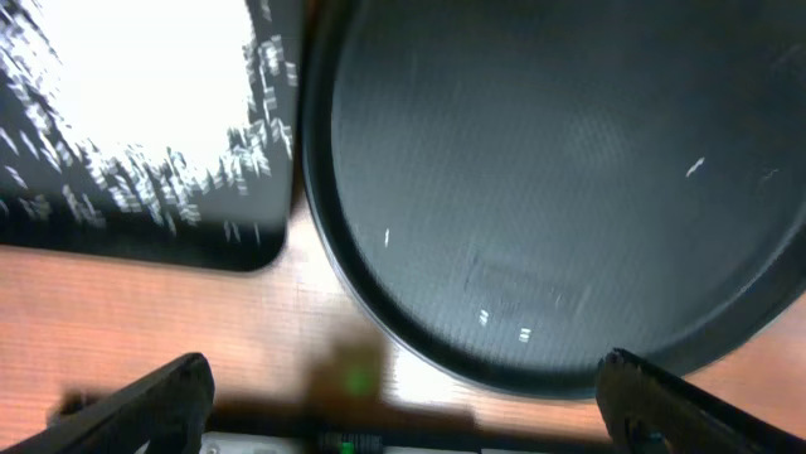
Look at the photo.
Is the black rectangular tray at (190, 246) left or right of the gripper, and by how much in cm? Roughly 13.8 centimeters left for the black rectangular tray at (190, 246).
How much more forward travel do the fingers need to be level with the black rectangular tray at (190, 246) in cm? 15.7 centimeters in the pointing direction.
